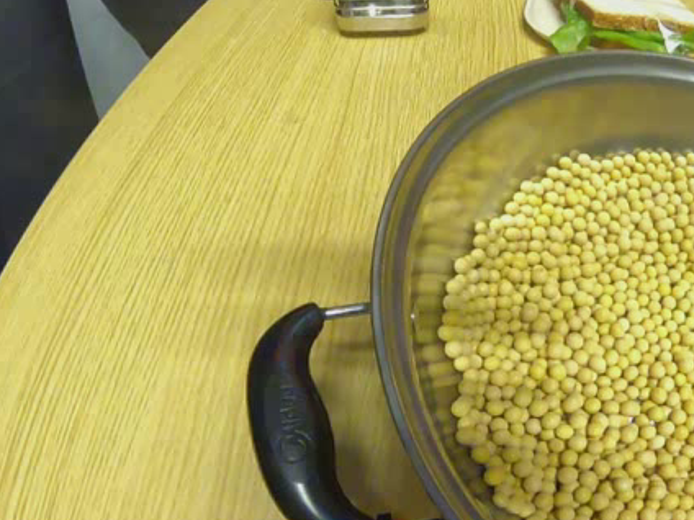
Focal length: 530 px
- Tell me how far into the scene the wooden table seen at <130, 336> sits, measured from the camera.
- From where the picture was taken, the wooden table seen at <130, 336> is about 0.225 m away.
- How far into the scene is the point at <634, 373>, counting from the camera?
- Along the camera's viewing axis, the point at <634, 373> is 0.177 m out.
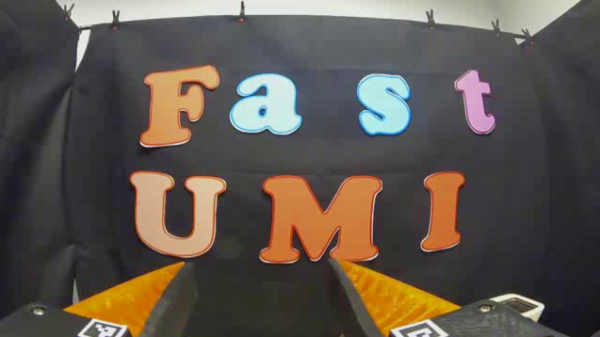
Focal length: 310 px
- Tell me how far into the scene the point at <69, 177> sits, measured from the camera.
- From where the picture was taken, the point at <69, 177> is about 0.765 m away.
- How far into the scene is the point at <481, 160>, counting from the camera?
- Along the camera's viewing axis, the point at <481, 160> is 0.784 m out.
